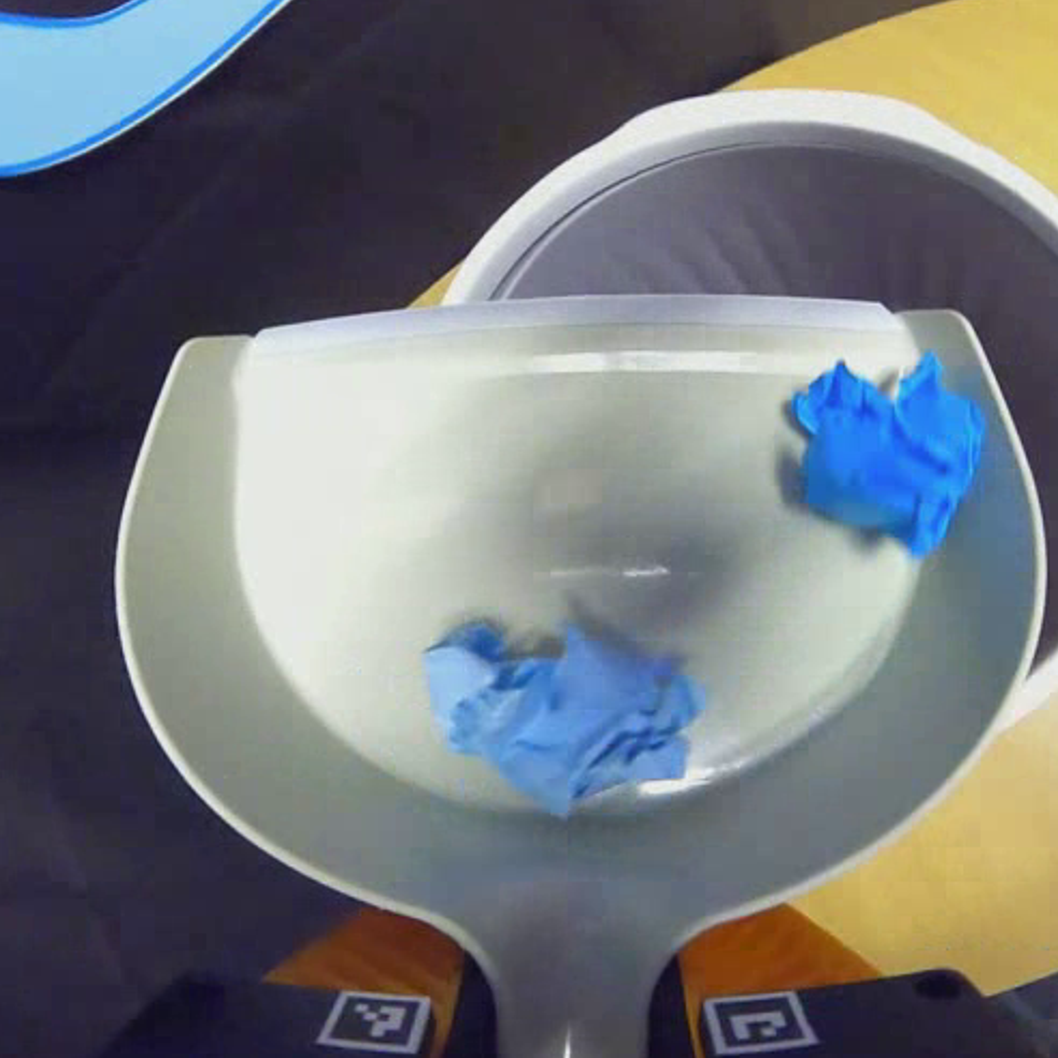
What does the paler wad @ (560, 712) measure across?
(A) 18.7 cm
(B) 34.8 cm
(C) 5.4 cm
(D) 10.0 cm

C

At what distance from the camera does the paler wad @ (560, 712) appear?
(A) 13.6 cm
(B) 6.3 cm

A

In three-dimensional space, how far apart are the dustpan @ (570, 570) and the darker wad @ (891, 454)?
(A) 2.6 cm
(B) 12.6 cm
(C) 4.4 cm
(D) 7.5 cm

D

